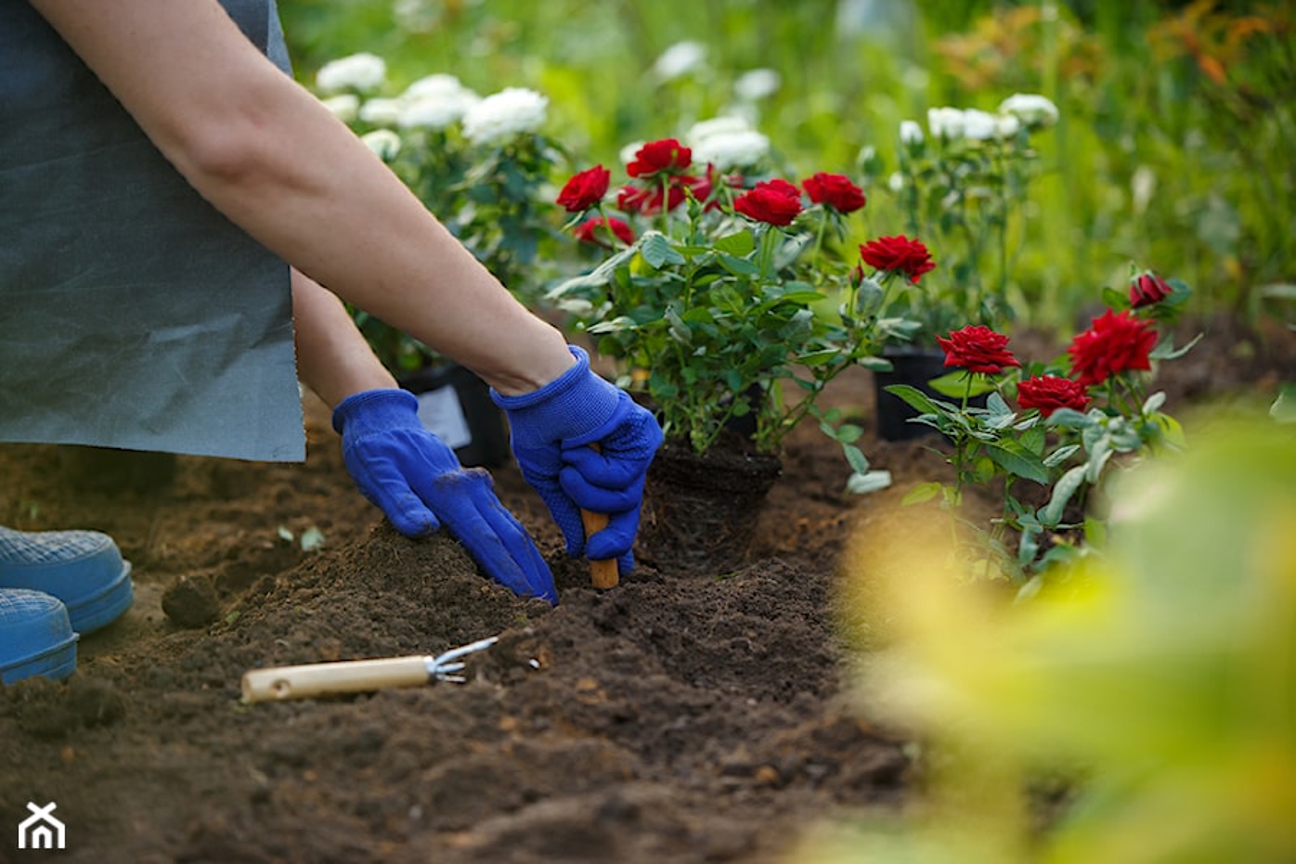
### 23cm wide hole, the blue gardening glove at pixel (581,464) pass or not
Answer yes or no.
Yes

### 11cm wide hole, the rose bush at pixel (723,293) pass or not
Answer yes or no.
No

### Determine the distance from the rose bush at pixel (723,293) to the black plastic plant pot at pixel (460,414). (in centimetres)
41.9cm

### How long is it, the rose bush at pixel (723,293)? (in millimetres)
350mm

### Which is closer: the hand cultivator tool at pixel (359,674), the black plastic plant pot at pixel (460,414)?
The hand cultivator tool

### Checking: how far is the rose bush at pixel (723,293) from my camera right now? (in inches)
65.5in

